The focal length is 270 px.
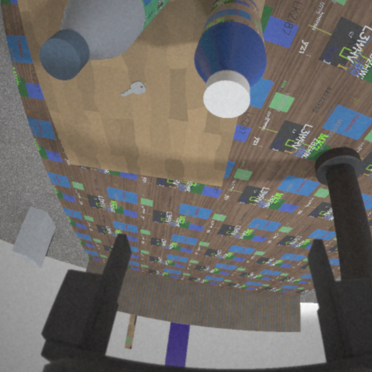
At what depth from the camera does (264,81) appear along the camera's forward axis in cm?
33.1

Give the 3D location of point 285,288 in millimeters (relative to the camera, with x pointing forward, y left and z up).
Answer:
(1138, -458, -490)

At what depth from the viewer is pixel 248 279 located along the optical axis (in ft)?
3.453

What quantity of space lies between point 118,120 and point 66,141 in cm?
14.4

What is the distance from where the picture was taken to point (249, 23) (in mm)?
186

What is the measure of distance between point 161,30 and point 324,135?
0.972ft

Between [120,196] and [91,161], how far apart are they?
133mm

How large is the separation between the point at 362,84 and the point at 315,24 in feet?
0.377

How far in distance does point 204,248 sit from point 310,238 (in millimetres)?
325

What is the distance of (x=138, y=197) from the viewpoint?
63.3 centimetres

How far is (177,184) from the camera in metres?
0.562

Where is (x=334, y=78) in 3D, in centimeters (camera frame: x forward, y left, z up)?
(30.2, -19.8, 14.6)

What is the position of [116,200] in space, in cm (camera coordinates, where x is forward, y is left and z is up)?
(66.4, 17.6, -3.9)

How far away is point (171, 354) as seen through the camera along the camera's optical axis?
7.107ft

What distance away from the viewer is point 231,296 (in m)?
1.210

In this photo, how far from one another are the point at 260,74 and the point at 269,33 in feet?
0.454

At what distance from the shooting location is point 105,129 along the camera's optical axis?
45.5cm

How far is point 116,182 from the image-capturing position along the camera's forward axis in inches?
23.41
